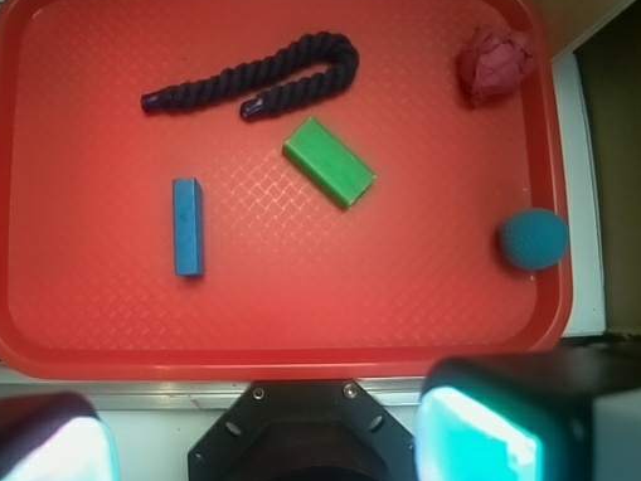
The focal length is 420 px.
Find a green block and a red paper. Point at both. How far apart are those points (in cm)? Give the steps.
Green block: at (329, 160), depth ≈ 27.8 cm
Red paper: at (495, 66), depth ≈ 26.7 cm
Gap in the image plane ≈ 12.8 cm
Depth gap = 27.8 - 26.7 = 1.1 cm
Straight-line distance = sqrt(gap in the image plane^2 + depth gap^2) = sqrt(12.8^2 + 1.1^2) = 12.8 cm
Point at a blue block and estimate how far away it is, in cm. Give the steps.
Position in the image: (188, 227)
Edges: (187, 179), (189, 276)
Apparent size = sqrt((189 - 187)^2 + (276 - 179)^2) = 97 px
Real size ≈ 6.3 cm
Depth = focal length * real size / apparent size = 420 * 6.3 / 97 = 27.3 cm
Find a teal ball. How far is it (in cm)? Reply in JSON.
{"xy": [533, 239], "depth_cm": 26.3}
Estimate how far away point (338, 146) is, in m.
0.28
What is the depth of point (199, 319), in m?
0.28
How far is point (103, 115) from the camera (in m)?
0.29
